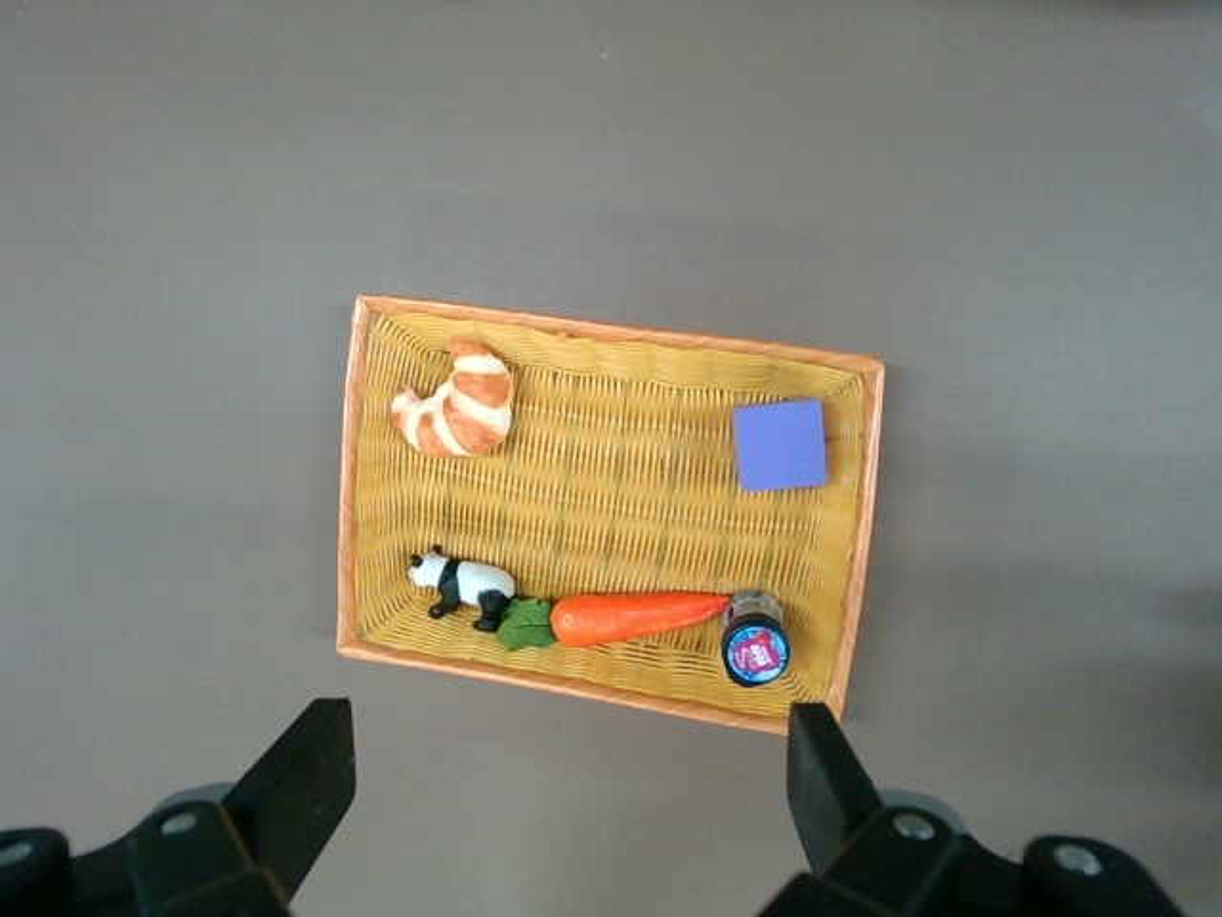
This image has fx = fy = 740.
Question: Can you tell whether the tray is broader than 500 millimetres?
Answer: no

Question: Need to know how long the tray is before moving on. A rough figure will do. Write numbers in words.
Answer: three hundred ninety-eight millimetres

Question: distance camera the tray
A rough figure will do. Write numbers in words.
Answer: six hundred five millimetres

